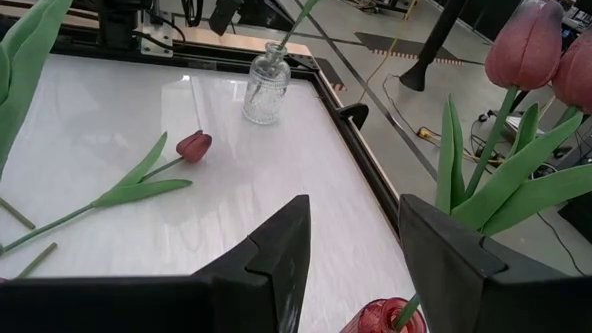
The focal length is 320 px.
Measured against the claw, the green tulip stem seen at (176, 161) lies left.
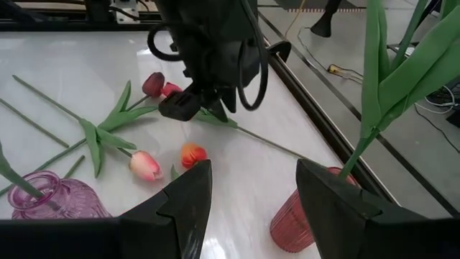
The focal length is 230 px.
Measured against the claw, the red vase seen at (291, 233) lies right.
